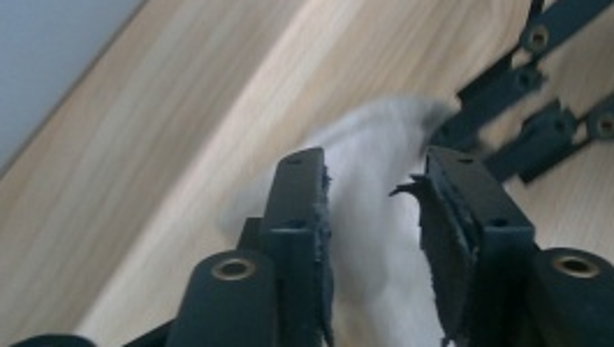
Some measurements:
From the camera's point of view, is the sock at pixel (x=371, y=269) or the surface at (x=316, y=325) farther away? the sock at pixel (x=371, y=269)
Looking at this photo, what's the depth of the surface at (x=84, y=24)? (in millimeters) 149 mm
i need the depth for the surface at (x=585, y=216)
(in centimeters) 18.6 cm
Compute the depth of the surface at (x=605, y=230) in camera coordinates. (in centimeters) 18.6 cm
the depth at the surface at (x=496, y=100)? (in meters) 0.140 m
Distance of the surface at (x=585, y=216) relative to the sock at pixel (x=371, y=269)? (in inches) 3.8 in
